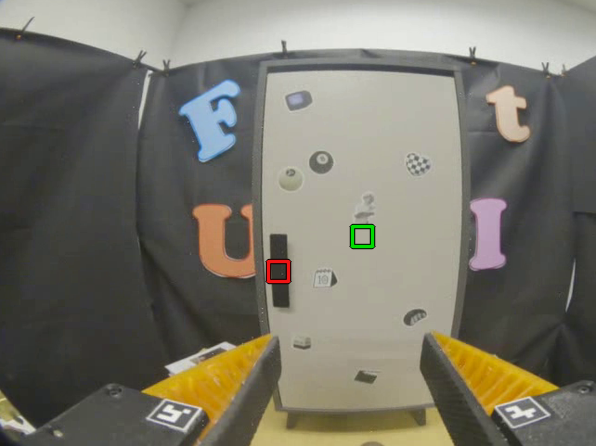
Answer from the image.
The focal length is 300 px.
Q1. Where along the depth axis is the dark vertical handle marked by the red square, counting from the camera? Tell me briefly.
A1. 52.9 centimeters.

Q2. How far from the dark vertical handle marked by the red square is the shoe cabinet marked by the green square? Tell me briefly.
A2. 16.4 centimeters or so.

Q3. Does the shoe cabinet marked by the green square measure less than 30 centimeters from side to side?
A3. No

